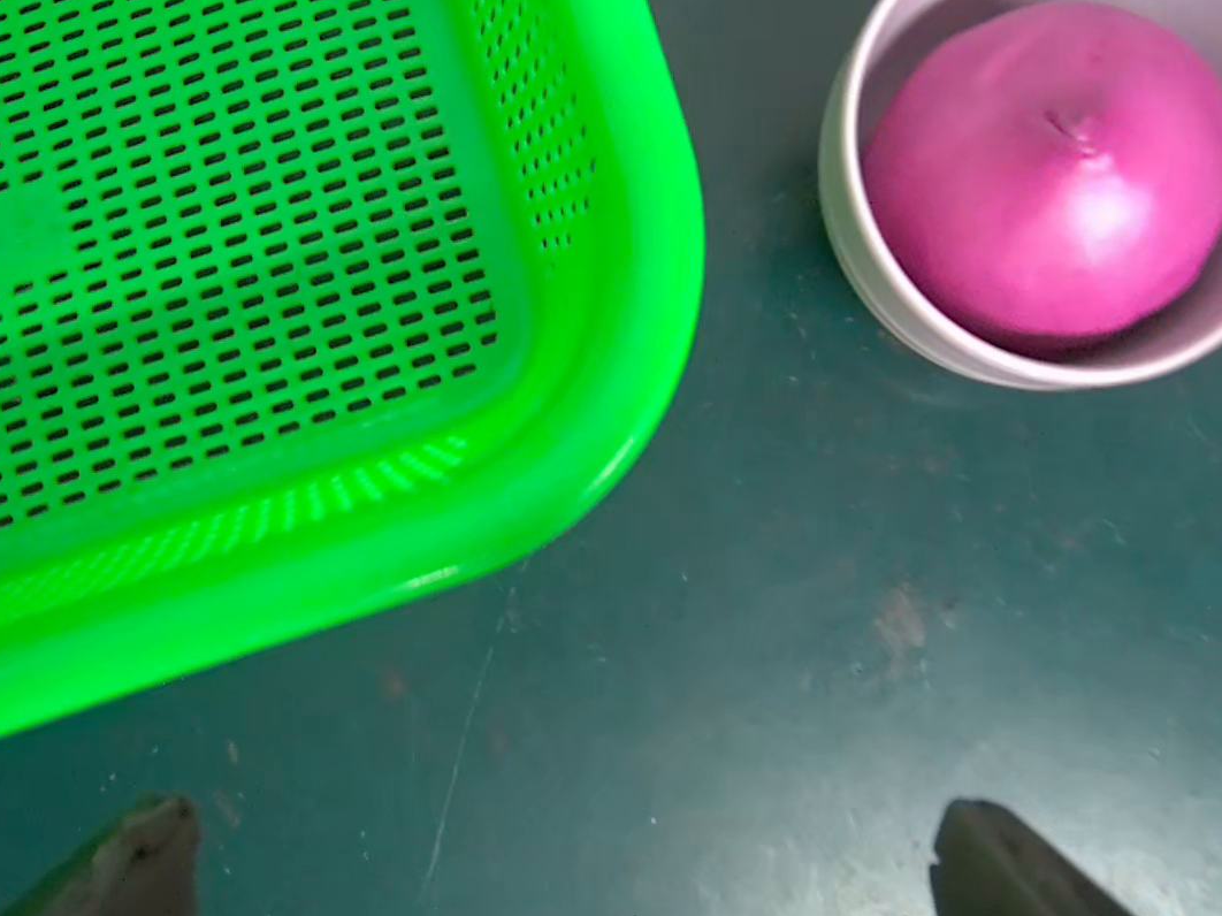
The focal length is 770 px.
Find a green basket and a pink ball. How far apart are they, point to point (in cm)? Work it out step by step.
Green basket: at (90, 192), depth ≈ 25.4 cm
Pink ball: at (1049, 163), depth ≈ 17.8 cm
Offset across the image ≈ 26.8 cm
Depth offset = 25.4 − 17.8 = 7.6 cm
Straight-line distance = √(offset across the image² + depth offset²) = √(26.8² + 7.6²) = 27.9 cm
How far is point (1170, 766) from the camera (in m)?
0.237
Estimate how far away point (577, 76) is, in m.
0.166
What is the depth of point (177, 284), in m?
0.256
